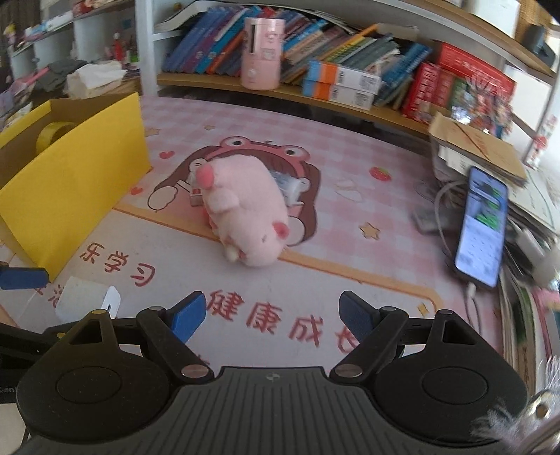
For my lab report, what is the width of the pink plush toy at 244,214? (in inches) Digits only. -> 2.8
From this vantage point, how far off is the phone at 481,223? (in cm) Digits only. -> 25.0
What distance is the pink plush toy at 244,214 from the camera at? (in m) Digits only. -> 0.216
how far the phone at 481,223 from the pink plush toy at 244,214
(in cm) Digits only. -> 28.8
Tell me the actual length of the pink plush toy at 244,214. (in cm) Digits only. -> 10.4
